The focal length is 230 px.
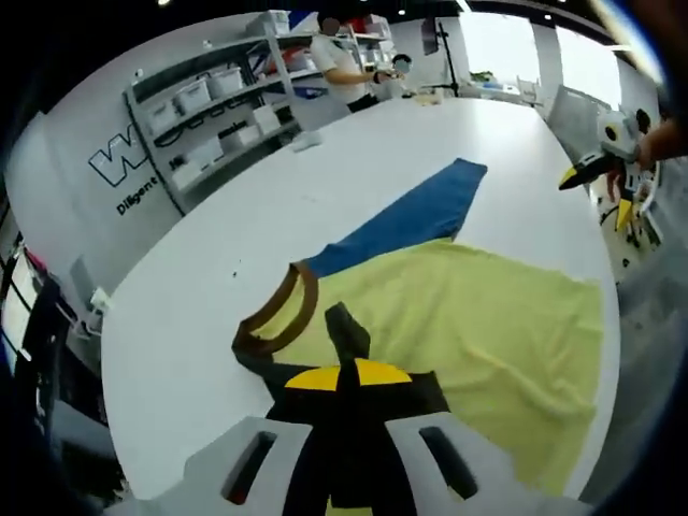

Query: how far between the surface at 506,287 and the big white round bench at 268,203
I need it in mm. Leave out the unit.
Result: 524
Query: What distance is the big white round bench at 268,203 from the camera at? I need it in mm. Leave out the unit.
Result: 533
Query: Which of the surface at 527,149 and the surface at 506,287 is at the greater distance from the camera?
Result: surface at 527,149
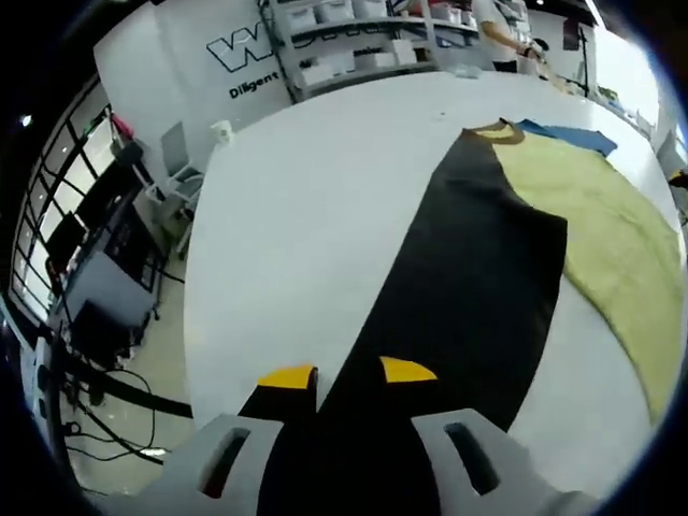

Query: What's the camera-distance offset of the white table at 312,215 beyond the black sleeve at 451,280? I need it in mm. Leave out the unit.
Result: 86
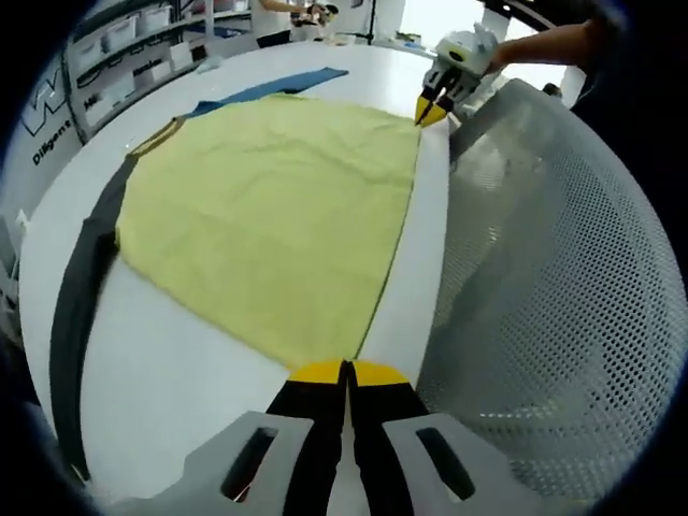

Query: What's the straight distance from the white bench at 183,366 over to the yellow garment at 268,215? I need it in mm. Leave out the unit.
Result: 131
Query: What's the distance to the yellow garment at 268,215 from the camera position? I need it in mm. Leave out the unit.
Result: 174
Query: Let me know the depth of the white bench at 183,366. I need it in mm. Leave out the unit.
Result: 107
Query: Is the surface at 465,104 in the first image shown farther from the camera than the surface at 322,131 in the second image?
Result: yes
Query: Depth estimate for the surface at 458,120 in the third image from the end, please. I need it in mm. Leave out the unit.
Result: 756
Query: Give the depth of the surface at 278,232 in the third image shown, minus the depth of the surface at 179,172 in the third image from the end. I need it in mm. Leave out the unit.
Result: -1226
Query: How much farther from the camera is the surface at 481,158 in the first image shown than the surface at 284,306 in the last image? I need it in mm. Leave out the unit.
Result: 324
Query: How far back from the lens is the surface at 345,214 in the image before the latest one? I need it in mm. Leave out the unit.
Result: 217
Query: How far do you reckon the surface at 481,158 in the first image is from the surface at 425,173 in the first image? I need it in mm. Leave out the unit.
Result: 175
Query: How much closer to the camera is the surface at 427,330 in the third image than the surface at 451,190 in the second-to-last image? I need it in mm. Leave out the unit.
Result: 59
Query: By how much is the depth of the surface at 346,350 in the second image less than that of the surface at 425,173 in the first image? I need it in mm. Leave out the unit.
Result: 318
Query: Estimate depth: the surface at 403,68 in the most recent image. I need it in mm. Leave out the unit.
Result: 639
